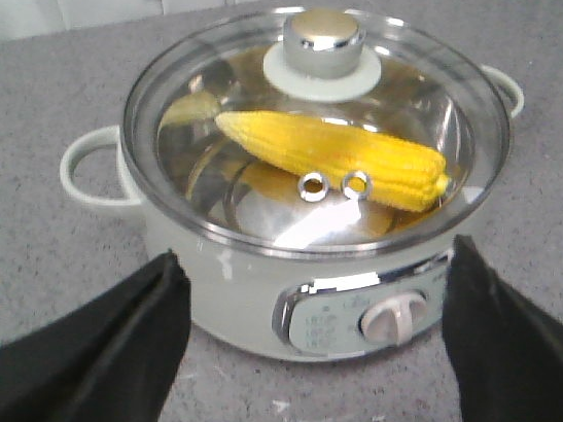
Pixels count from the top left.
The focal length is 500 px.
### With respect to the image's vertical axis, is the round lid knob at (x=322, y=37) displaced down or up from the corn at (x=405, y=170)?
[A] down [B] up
[B] up

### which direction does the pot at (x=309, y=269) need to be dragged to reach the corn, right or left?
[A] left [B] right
[B] right

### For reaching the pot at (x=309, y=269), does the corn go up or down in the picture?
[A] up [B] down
[B] down

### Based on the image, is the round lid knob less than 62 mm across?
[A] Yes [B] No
[A] Yes

